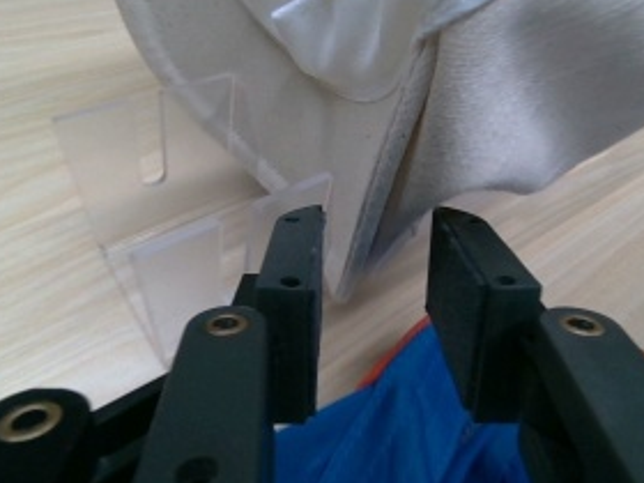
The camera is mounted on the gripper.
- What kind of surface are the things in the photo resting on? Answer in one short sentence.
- They are resting on a light surface with a wood-grain look.
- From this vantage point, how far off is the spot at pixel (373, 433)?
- Roughly 5 inches.
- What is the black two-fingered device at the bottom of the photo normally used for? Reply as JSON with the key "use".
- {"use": "gripping and picking up objects"}
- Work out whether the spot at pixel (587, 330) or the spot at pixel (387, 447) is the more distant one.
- The spot at pixel (387, 447).
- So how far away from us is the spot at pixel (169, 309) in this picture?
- Roughly 6 inches.
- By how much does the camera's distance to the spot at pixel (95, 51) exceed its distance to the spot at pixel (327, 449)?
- Roughly 7 inches.
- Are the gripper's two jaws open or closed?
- Open
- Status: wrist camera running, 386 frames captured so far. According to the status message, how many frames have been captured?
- 386 frames
